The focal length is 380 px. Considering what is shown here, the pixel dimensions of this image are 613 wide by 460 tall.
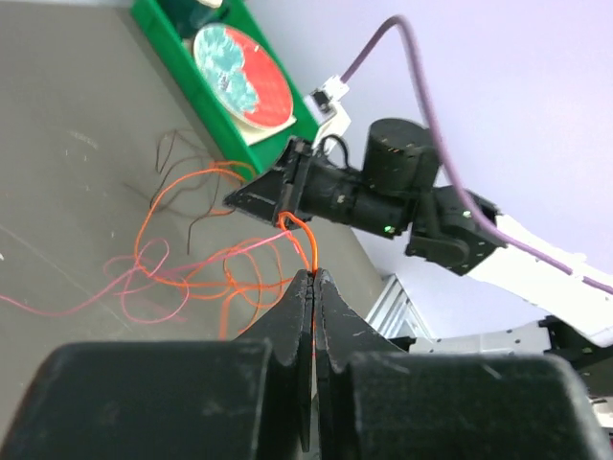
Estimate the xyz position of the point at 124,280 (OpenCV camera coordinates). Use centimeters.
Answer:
(-23.1, 6.1, 46.0)

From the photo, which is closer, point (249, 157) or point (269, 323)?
point (269, 323)

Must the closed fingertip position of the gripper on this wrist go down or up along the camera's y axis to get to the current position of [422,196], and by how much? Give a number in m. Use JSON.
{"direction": "up", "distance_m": 0.052}

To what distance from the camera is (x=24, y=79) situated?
0.456 m

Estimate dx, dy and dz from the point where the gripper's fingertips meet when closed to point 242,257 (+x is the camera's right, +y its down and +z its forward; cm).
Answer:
(-11.2, 2.4, 45.6)

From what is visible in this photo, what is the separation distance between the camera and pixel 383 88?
75.0 cm

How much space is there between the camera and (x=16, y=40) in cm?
46.6

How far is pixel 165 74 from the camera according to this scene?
2.039ft

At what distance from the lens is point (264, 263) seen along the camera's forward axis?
63.6cm

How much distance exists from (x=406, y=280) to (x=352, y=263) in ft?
0.586

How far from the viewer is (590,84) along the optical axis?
0.585 m

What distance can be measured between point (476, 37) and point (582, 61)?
6.56 inches

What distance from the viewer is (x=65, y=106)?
481 mm

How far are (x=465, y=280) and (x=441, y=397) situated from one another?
2.908 ft

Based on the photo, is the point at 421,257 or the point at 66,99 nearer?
the point at 421,257

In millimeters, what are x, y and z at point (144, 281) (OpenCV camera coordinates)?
(-214, 65, 477)

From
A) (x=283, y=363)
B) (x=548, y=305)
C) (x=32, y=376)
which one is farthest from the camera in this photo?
(x=548, y=305)

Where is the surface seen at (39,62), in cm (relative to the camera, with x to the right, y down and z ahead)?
(-35.0, -21.6, 47.7)

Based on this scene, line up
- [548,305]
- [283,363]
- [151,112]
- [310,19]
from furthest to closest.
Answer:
1. [310,19]
2. [151,112]
3. [548,305]
4. [283,363]

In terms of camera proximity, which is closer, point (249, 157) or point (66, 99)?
point (66, 99)

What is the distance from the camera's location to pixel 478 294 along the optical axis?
0.843 meters

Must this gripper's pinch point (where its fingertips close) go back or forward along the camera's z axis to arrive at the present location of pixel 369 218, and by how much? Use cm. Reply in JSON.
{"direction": "forward", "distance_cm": 23.7}

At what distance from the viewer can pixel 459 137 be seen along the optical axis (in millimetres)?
713

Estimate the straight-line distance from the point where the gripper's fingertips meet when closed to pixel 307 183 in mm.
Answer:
259

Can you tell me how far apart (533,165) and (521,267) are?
38.5cm

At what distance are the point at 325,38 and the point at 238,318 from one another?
0.585m

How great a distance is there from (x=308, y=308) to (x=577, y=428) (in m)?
0.077
